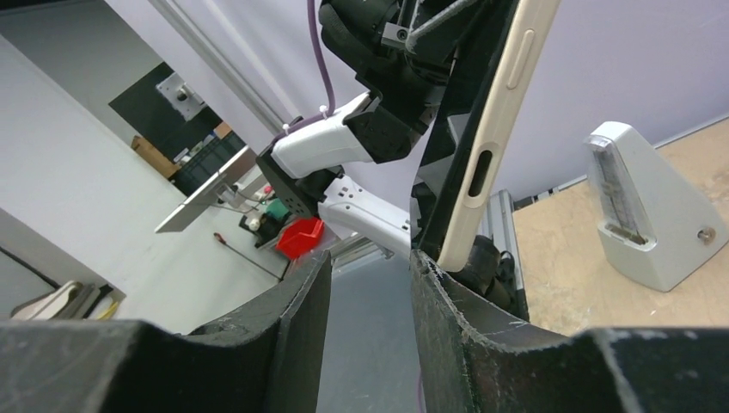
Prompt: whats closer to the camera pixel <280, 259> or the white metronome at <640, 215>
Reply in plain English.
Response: That would be the white metronome at <640, 215>.

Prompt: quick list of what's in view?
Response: gripper fingers, white and black robot arm, cream-edged device, white wedge-shaped object, wooden surface, red bin

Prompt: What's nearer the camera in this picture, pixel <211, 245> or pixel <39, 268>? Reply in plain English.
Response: Pixel <39, 268> is closer to the camera.

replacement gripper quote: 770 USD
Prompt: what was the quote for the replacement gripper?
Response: The replacement gripper was quoted at 770 USD.

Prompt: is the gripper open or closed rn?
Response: The gripper is open, with a gap between its two fingers.

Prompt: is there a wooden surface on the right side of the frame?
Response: yes, light wood

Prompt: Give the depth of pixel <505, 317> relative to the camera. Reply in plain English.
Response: Roughly 0.3 ft.

